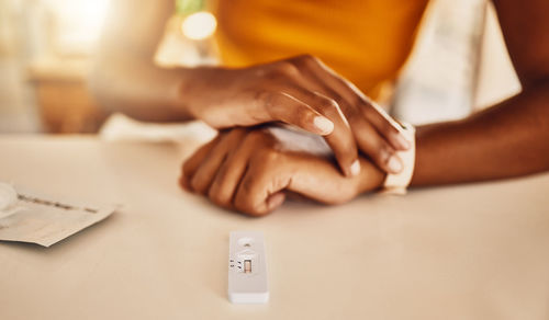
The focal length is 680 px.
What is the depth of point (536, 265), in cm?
36.9
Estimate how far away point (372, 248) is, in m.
0.38
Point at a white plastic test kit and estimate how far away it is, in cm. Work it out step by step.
Pixel: (247, 269)
Edges: (245, 231), (249, 303)
Size in pixels = √((249 − 245)² + (303 − 231)²) = 72 px
Actual size ≈ 3.7 cm
Depth = focal length × actual size ÷ size in pixels = 680 × 3.7 ÷ 72 = 34.9 cm
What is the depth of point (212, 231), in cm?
39.5
